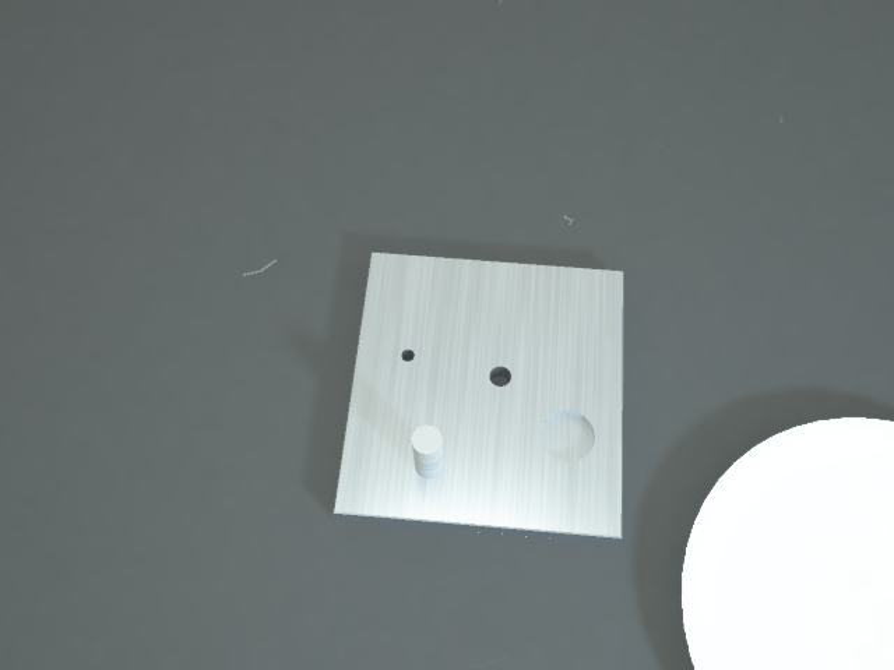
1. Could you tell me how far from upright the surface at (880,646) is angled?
90 degrees.
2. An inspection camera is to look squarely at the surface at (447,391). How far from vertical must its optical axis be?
0 degrees.
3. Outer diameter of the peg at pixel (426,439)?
1 centimetre.
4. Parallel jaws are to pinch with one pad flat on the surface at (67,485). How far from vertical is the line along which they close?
0 degrees.
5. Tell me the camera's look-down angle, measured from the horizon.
64 degrees.
